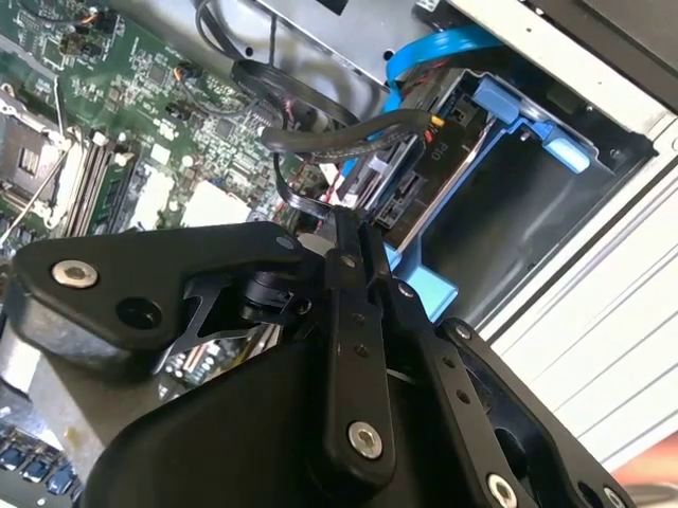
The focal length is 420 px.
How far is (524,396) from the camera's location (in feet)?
0.32

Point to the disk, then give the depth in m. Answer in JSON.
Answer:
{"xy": [440, 175], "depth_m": 0.165}

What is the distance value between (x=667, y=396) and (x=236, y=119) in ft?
1.39

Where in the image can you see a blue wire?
(434, 48)

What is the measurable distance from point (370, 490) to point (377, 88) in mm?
275

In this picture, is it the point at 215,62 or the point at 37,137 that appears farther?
the point at 37,137

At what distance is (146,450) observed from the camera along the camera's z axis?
5.8cm

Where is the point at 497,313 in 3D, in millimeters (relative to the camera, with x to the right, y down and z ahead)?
(66, 26, 173)

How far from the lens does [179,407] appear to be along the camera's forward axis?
6.6 centimetres

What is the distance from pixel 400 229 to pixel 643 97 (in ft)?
0.30

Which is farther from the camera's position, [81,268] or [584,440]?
[584,440]

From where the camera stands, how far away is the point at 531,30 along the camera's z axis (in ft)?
0.41

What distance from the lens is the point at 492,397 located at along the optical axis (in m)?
0.10

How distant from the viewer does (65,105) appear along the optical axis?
31.9 centimetres

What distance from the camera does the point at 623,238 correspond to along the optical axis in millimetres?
308

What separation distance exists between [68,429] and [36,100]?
349mm

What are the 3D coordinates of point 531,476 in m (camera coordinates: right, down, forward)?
(0.040, 0.047, 0.086)

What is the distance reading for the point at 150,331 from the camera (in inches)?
2.78

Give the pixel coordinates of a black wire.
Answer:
(350, 131)
